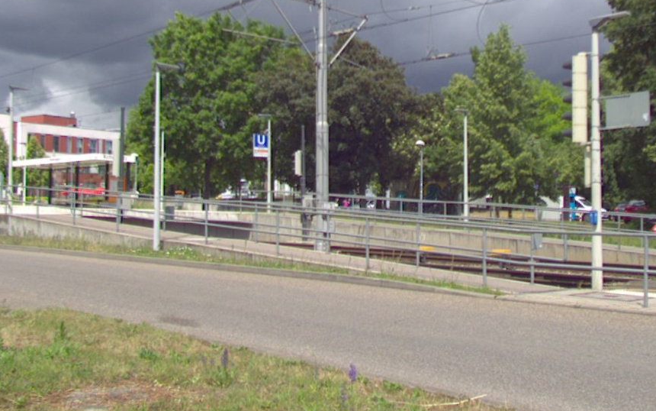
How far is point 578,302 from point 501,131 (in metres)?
23.8

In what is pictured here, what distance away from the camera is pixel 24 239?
21.5 metres

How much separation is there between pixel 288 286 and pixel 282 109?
87.5ft

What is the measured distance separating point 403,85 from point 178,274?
28.5 m

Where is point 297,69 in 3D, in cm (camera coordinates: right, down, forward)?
(-160, -695, 3990)

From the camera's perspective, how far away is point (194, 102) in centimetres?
4776

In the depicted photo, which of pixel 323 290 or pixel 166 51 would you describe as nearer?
pixel 323 290

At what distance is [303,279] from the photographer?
1269 cm

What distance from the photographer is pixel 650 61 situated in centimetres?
3221

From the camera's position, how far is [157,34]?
166 ft

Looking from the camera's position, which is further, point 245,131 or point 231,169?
point 231,169

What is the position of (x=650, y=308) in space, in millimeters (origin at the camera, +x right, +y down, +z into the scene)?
(3886, 1197, 9158)

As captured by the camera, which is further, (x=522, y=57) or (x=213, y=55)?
(x=213, y=55)

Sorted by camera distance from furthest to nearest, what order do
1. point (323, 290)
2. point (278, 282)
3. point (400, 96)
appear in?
point (400, 96) > point (278, 282) > point (323, 290)

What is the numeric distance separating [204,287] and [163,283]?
104 centimetres

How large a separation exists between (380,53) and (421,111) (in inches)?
170

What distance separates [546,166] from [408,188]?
16.8 meters

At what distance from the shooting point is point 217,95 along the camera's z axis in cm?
4555

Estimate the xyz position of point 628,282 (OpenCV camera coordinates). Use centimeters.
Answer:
(530, 131, 1341)

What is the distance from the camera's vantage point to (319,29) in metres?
21.8

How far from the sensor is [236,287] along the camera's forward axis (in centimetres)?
1180

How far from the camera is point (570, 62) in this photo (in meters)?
12.0

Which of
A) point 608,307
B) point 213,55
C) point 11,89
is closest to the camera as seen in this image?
point 608,307
